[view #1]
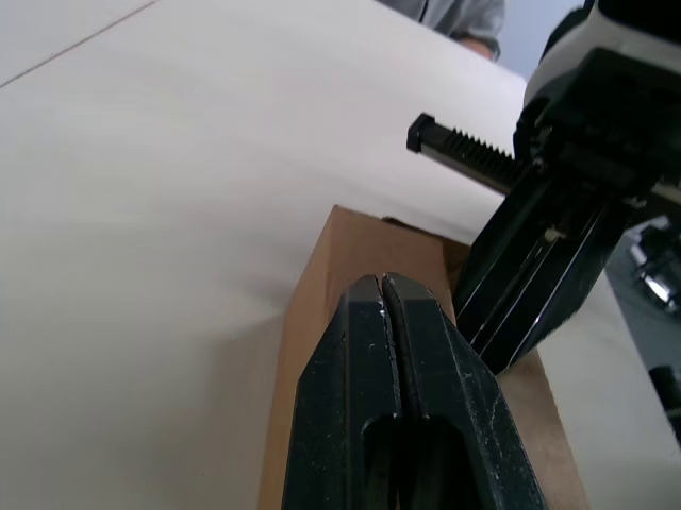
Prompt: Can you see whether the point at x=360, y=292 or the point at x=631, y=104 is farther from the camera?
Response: The point at x=631, y=104

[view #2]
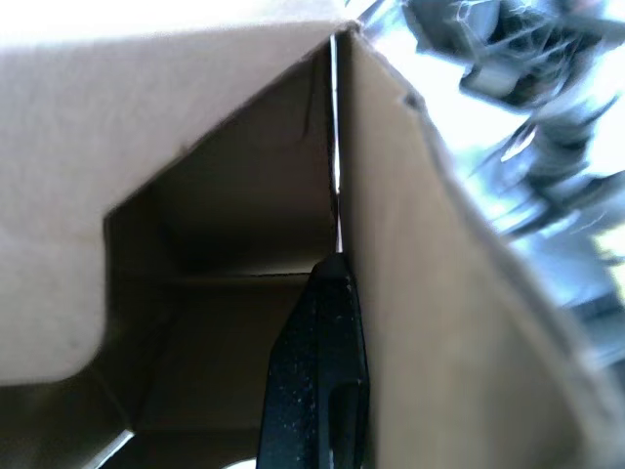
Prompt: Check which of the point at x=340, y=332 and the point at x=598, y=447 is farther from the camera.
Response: The point at x=340, y=332

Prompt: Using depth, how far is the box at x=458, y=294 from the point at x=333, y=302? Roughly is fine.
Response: 32 mm

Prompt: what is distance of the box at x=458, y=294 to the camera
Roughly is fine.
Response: 44 mm

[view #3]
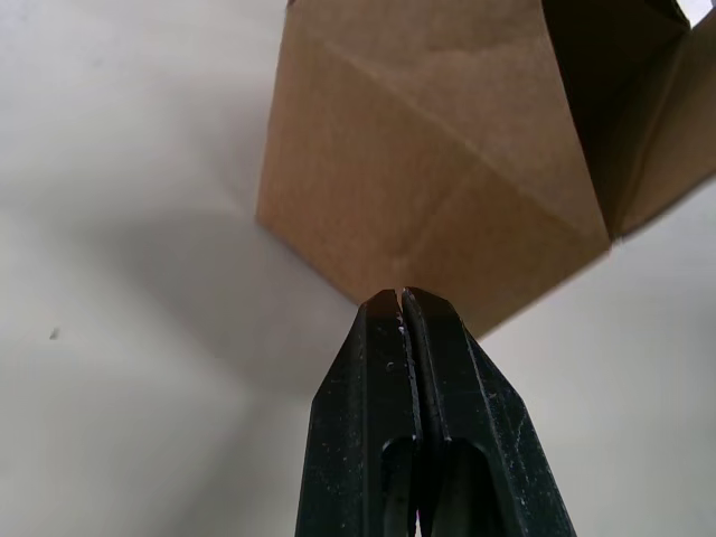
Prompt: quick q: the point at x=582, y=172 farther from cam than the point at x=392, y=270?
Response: Nope

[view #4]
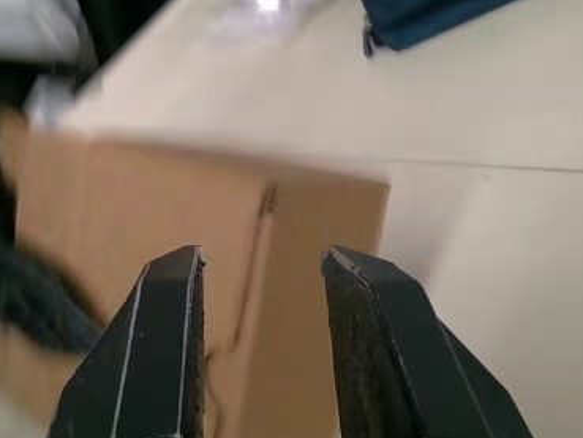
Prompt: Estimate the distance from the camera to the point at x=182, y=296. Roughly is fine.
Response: 74 mm

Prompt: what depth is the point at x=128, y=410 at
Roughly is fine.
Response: 60 mm

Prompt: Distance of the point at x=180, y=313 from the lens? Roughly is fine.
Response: 72 mm

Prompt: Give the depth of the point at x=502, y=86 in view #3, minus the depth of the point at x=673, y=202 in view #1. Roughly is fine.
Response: -36 mm

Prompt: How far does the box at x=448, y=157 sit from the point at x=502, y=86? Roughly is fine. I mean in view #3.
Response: 17 mm

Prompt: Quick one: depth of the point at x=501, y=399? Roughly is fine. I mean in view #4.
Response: 67 mm

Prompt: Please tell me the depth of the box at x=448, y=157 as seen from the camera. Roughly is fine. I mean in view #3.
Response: 73 mm

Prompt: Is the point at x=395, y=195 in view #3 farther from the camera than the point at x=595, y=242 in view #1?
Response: Nope

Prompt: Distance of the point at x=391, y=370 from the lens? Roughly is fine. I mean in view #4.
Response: 68 mm

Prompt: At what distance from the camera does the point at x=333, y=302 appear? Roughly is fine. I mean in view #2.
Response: 73 mm

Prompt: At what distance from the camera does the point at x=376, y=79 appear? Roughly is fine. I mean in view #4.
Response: 449 mm

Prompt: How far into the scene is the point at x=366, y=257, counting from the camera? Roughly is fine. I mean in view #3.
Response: 104 mm

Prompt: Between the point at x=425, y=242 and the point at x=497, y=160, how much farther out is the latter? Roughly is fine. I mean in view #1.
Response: 26 mm

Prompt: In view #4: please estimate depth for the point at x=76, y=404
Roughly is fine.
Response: 61 mm

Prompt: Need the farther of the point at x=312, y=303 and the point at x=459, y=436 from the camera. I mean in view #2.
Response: The point at x=312, y=303

